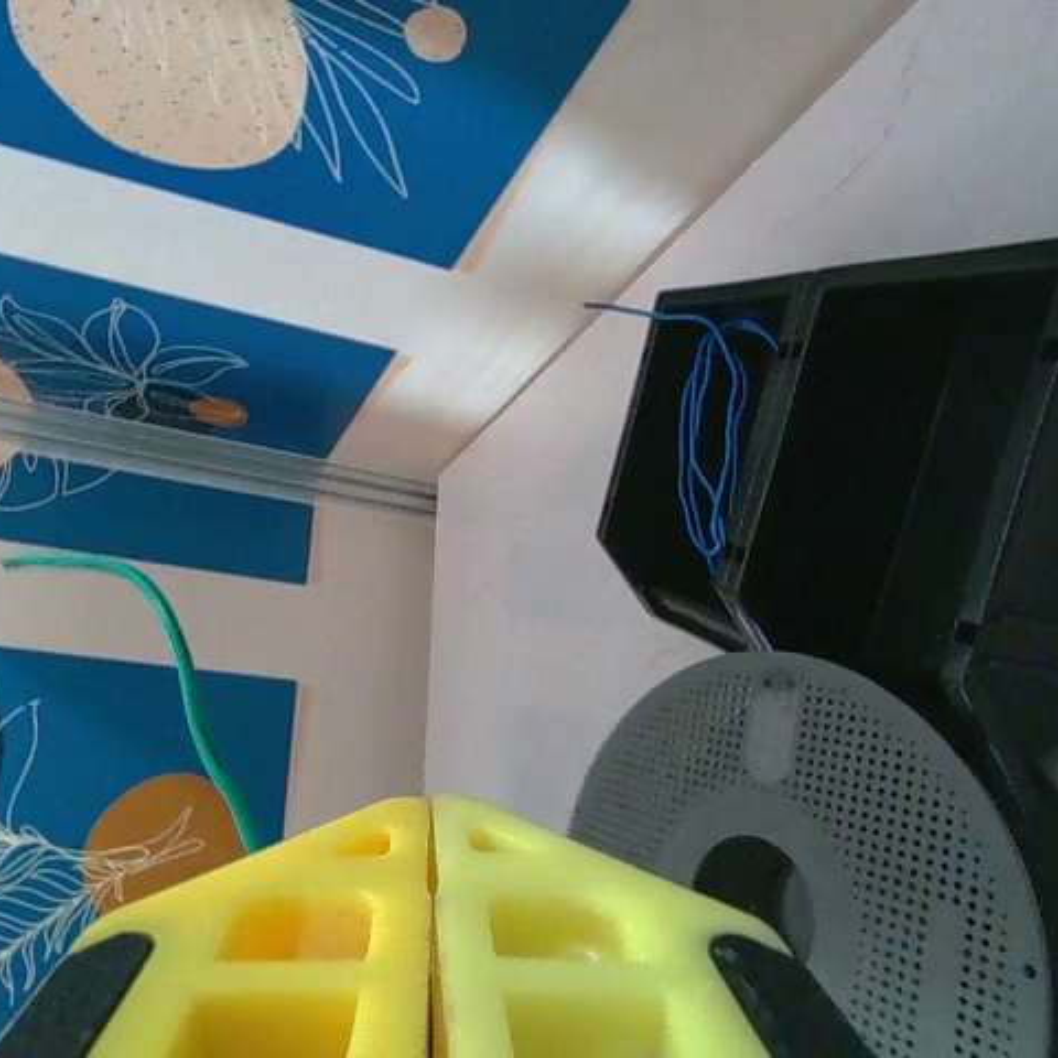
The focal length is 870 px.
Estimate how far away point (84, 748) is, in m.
0.85
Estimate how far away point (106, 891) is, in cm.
81.7
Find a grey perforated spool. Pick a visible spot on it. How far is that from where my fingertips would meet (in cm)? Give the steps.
Where the fingertips would meet: at (433, 838), depth ~ 9.4 cm
Grey perforated spool: at (785, 750), depth ~ 34.6 cm
Ahead = object depth - fingertip depth = 34.6 - 9.4 = 25.2 cm
Right of the fingertips ~ 14.5 cm
Down from the fingertips ~ 5.5 cm
Total distance = sqrt(ahead**2 + right**2 + down**2) = sqrt(25.2**2 + 14.5**2 + 5.5**2) = 29.6 cm
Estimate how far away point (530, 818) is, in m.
0.67
